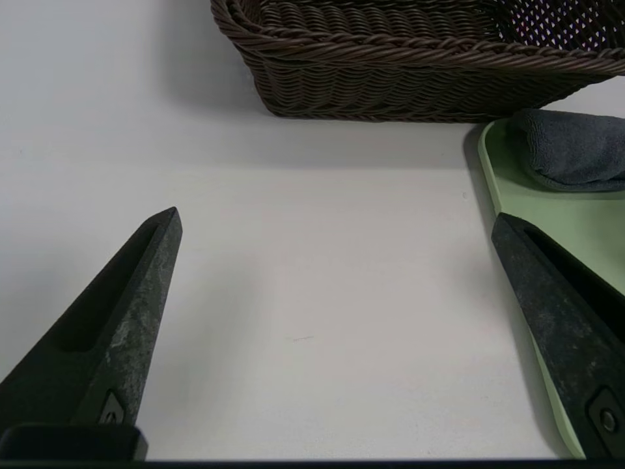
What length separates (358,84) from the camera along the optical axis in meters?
0.295

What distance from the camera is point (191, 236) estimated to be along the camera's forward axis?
0.922 feet

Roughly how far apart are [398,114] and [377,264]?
0.132m

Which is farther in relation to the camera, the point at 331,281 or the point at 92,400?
the point at 331,281

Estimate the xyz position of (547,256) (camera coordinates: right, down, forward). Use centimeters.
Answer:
(5.8, 0.5, 10.5)

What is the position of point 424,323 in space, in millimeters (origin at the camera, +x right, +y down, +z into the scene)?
(73, 58, 274)

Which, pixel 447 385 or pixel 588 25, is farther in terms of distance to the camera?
pixel 588 25

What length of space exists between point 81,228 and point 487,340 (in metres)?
0.276

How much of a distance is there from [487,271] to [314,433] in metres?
0.162

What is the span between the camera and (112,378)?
77mm

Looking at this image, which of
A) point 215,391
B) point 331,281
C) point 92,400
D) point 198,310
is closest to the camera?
point 92,400

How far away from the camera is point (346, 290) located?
27.7 centimetres

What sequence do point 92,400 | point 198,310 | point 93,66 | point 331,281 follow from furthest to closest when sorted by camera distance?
1. point 93,66
2. point 331,281
3. point 198,310
4. point 92,400

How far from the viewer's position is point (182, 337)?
0.817ft

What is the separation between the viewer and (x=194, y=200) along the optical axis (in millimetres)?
295

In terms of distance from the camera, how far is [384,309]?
0.275 metres

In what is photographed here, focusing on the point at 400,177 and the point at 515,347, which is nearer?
the point at 515,347

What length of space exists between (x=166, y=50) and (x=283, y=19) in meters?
0.109

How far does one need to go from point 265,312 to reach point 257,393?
4.8cm

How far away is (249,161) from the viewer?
12.48 inches

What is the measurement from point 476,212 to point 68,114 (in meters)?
0.321

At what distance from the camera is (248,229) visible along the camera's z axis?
0.950 ft

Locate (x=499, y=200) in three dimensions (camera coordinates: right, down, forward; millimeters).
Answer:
(138, -25, 312)
